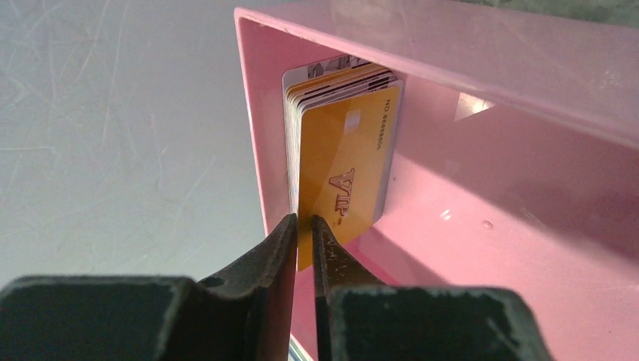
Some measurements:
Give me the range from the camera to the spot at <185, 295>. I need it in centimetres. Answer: Looking through the camera, the spot at <185, 295> is about 3.3 cm away.
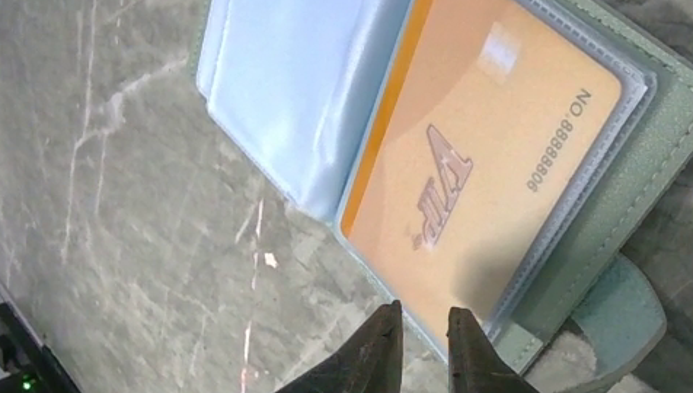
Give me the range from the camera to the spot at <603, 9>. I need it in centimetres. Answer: Looking through the camera, the spot at <603, 9> is about 11.3 cm away.
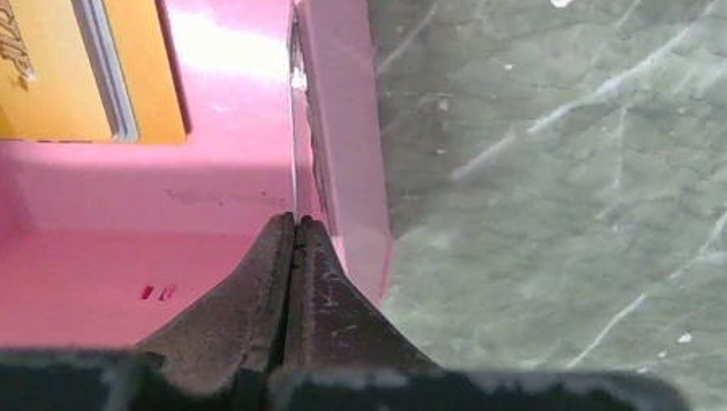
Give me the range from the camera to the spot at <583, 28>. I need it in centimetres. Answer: Looking through the camera, the spot at <583, 28> is about 19.4 cm away.
